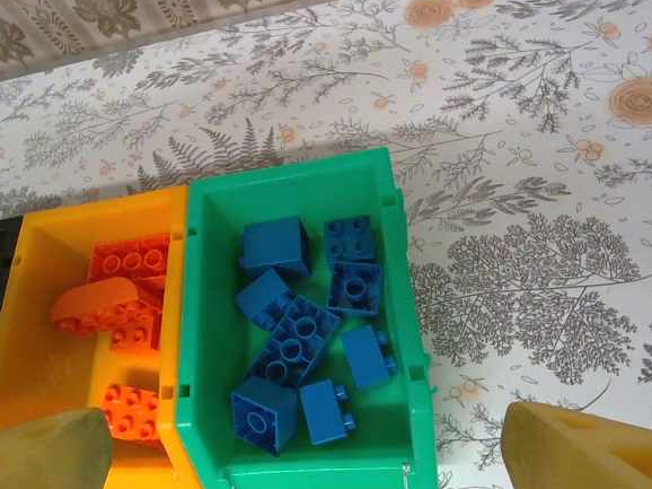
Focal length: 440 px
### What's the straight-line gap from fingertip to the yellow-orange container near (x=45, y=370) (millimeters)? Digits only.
249

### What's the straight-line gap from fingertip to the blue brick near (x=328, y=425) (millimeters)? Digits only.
154

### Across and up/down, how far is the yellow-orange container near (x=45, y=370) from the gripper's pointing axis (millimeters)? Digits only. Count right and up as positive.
(-162, -110)

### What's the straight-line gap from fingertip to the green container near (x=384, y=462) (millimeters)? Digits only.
144

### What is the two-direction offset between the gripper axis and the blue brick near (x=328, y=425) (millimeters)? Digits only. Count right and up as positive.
(15, -110)

